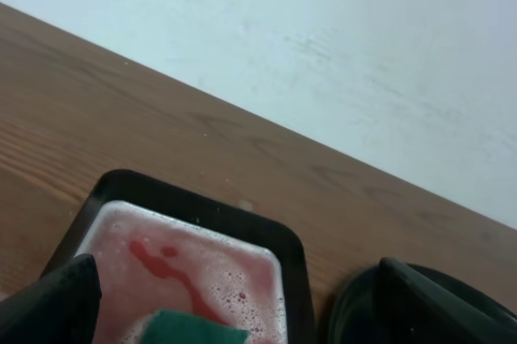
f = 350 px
- State the up/down offset of the green sponge near column 197, row 327 from the gripper's pointing line in the gripper's frame. Round it.
- 13 centimeters down
- Is the green sponge near column 197, row 327 leftward or rightward of the gripper?
- Left
- How far forward until the jaws are level with the green sponge near column 197, row 327? Round it.
- Around 8 centimeters
